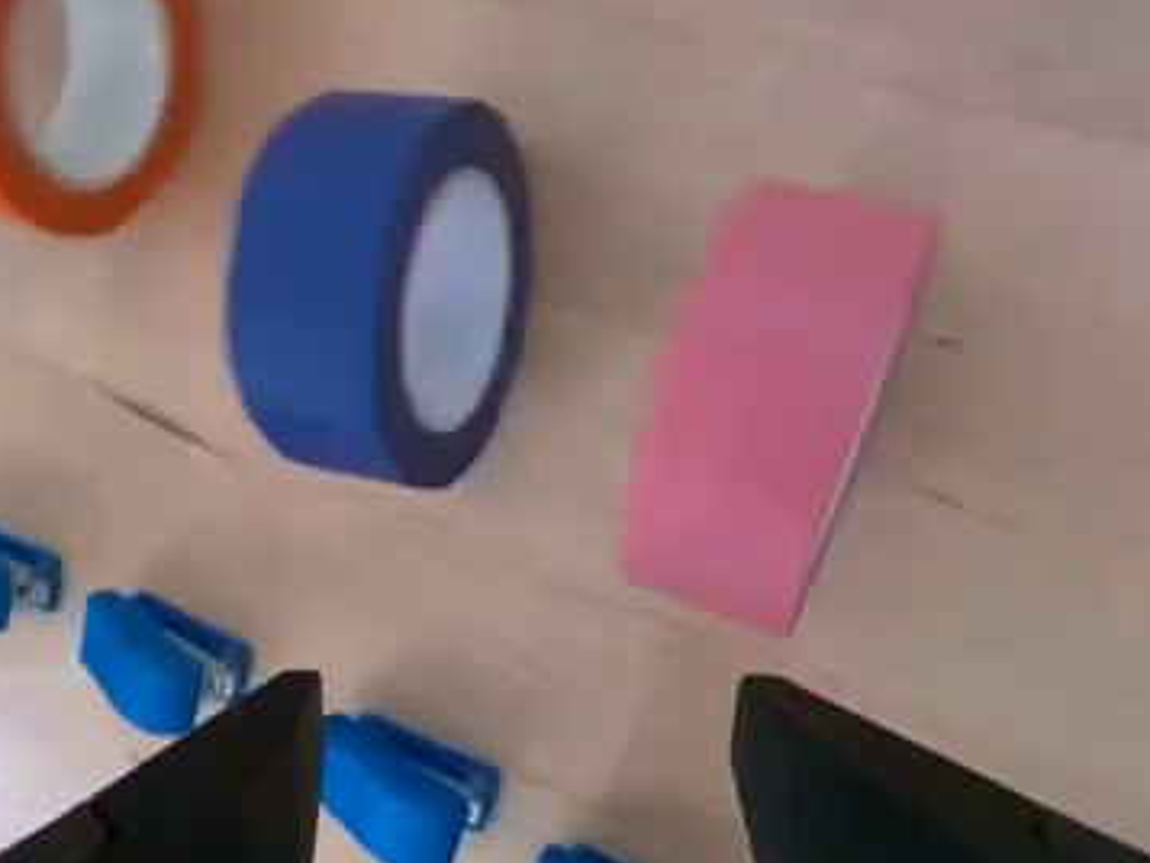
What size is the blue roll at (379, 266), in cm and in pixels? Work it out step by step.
Actual size ≈ 5.5 cm
Endpoints: (361, 473), (395, 94)
Apparent size = sqrt((395 - 361)^2 + (473 - 94)^2) = 381 px
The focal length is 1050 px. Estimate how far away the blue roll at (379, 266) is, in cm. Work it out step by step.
Distance = focal length * actual size / apparent size = 1050 * 5.5 / 381 = 15.2 cm
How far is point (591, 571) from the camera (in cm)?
20.1
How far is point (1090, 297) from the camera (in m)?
0.16
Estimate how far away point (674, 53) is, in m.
0.17
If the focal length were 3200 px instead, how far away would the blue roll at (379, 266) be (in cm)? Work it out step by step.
Distance = focal length * actual size / apparent size = 3200 * 5.5 / 381 = 46.2 cm
